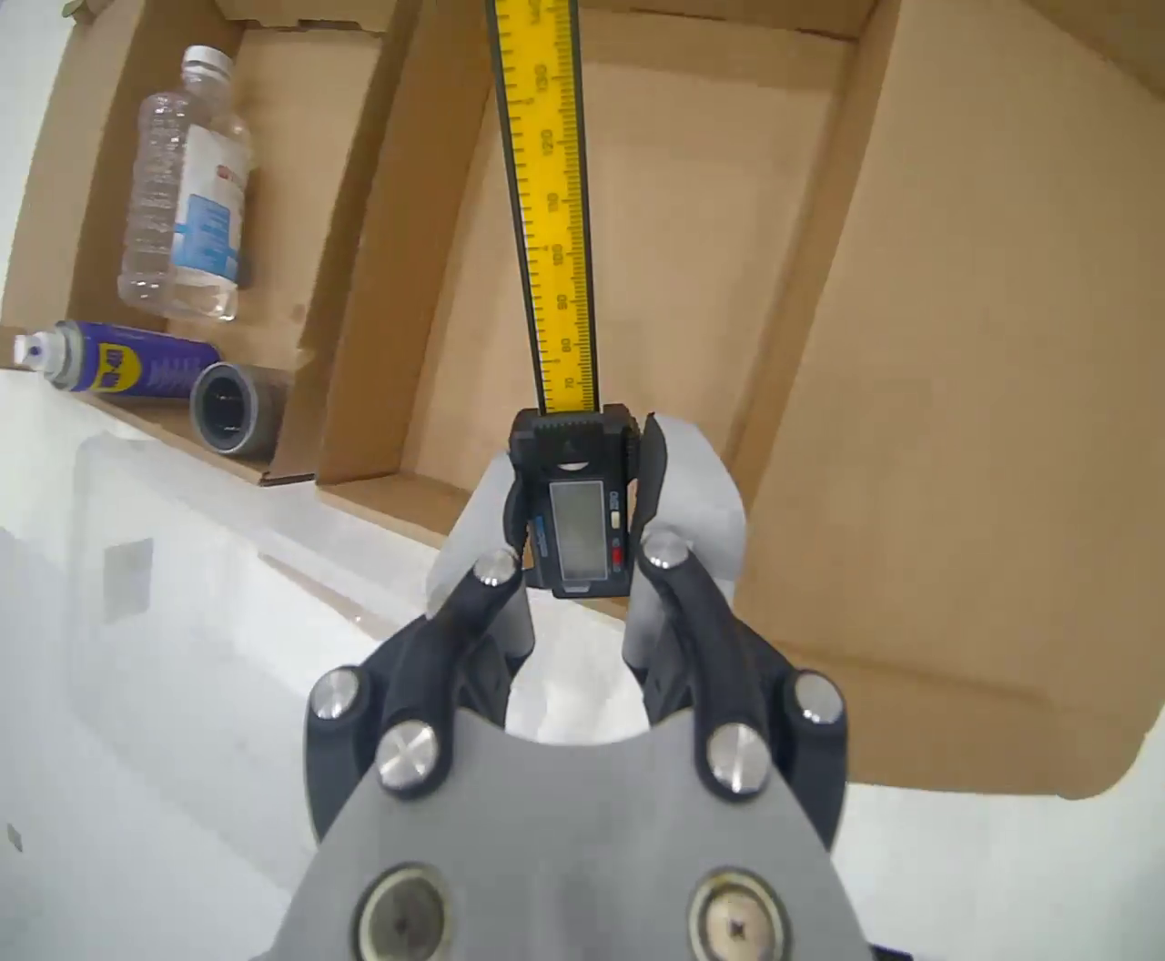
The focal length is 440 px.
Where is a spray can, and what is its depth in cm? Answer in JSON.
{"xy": [111, 355], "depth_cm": 24.2}
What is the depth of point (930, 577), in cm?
18.1
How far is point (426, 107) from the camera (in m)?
0.219
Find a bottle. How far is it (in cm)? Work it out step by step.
Location: (179, 265)
Edge pixels: (134, 177), (245, 187)
Span in the image = √((245 − 134)² + (187 − 177)²) = 111 px
Actual span ≈ 6.6 cm
Depth = focal length × actual span ÷ span in the image = 440 × 6.6 ÷ 111 = 26.2 cm
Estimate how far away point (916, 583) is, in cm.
18.1
